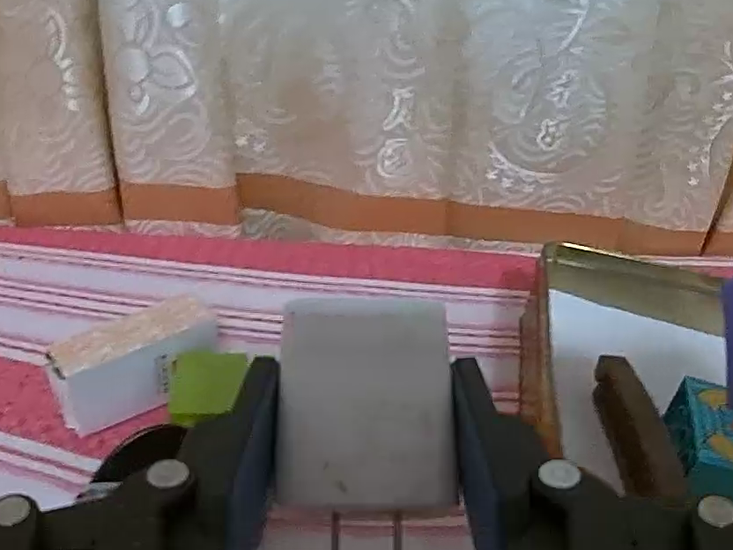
<question>In a depth map where nearer surfaces are rendered brighter, which of the white block at (367, 391) or the teal block at (714, 440) would appear darker?</question>
<answer>The teal block.</answer>
<question>Sliding the white block at (367, 391) straight sideways in the image until it meets the teal block at (714, 440), which direction would it travel: right or left?</question>
<answer>Right.</answer>
<question>Which half of the photo, left or right, would you crop off to get rid of the teal block at (714, 440)?</question>
<answer>Right.</answer>
<question>If a depth cutoff kept only the closer of the teal block at (714, 440) and the white block at (367, 391), would the teal block at (714, 440) be kept?</question>
<answer>No.</answer>
